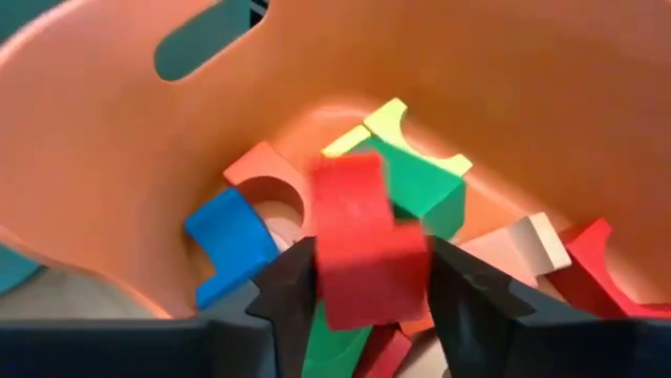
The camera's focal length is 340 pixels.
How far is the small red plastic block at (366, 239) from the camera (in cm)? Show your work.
Real size ≈ 3.0 cm
Endpoints: (315, 244), (425, 234)
Apparent size = √((425 − 315)² + (244 − 234)²) = 110 px
Distance = focal length × real size / apparent size = 340 × 3.0 / 110 = 9.3 cm
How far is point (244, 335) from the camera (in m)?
0.046
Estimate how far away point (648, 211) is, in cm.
15.7
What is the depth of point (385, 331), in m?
0.139
